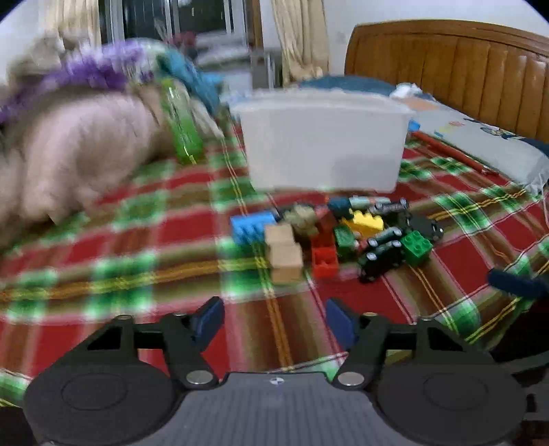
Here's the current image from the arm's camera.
Looking through the camera, the point at (337,285) is about 25 cm away.
The distance of the point at (125,58) from the point at (337,285) is about 68 cm.
The point at (191,35) has a depth from the camera of 180 cm.
